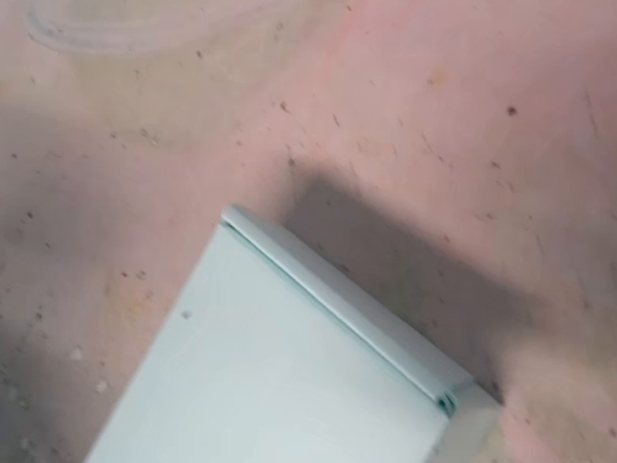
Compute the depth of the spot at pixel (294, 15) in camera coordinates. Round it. Depth: 25 centimeters.
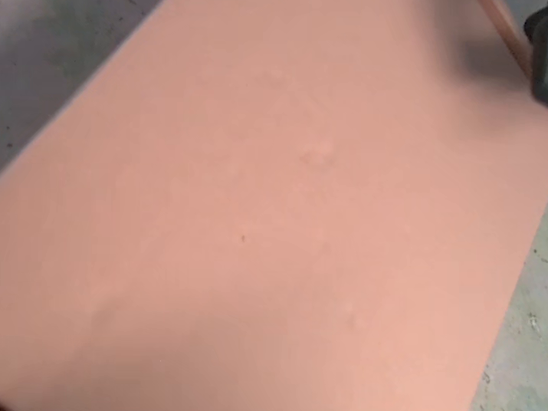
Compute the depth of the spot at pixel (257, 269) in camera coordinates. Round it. Depth: 10 centimeters.
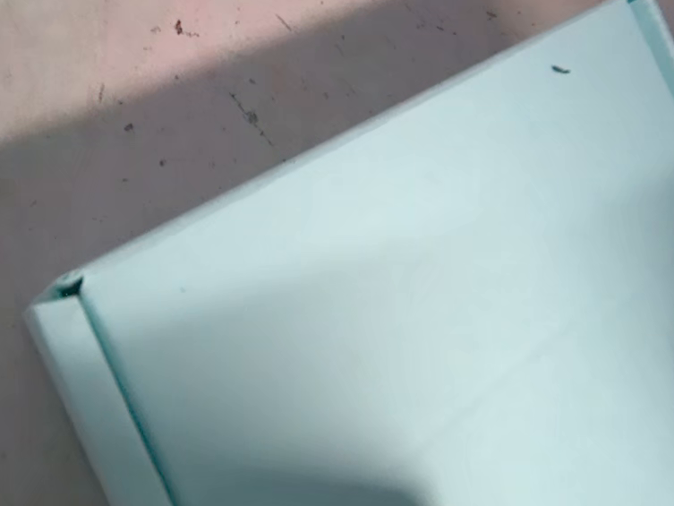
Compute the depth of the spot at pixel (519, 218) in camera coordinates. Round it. Depth: 13 centimeters.
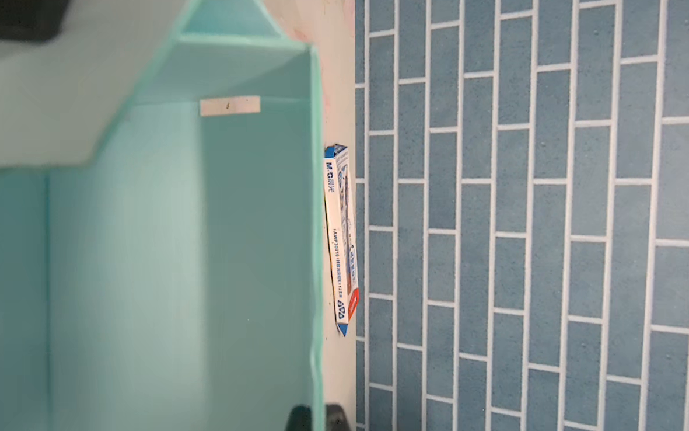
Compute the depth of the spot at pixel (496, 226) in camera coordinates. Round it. Depth: 53 centimeters.
